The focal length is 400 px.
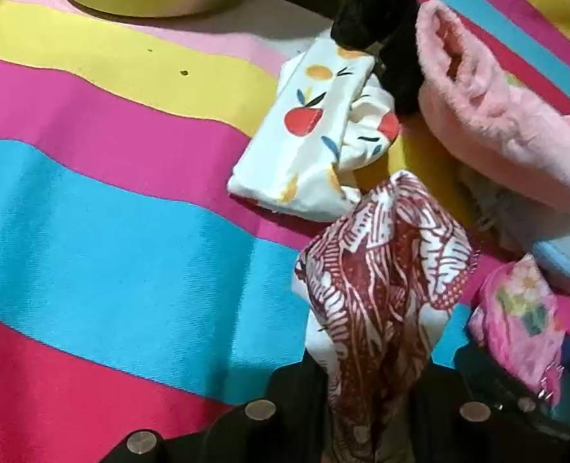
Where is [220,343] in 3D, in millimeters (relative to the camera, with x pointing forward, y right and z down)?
(131, -23, 38)

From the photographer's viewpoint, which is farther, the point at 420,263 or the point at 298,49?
the point at 298,49

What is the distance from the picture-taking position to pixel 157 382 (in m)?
0.12

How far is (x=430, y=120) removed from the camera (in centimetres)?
15.5

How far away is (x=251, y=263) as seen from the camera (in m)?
0.15

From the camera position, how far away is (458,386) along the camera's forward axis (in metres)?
0.08

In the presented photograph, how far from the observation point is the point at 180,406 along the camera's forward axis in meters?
0.12

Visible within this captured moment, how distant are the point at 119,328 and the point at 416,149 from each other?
6.74 inches

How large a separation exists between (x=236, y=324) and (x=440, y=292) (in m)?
0.08

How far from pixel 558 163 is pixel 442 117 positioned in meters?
0.05

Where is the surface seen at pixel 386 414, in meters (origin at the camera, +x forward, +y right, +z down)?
(0.085, 0.022, 0.044)

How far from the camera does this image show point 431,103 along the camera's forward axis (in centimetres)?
14.9

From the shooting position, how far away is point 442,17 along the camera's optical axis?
0.15m

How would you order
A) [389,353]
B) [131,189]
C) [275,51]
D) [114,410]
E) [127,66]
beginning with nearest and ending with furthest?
[389,353], [114,410], [131,189], [127,66], [275,51]

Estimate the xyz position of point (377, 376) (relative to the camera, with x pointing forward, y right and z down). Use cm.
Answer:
(8.5, 2.0, 3.4)

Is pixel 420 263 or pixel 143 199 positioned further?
pixel 143 199

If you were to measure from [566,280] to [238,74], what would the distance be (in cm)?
21.1

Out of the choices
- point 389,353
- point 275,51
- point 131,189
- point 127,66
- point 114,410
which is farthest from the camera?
point 275,51

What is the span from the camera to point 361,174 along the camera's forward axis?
18.4cm

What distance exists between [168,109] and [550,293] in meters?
0.20

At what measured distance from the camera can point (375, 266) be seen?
8.9 cm

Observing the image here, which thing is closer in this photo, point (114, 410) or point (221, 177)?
point (114, 410)

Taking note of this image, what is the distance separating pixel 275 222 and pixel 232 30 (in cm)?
11.8
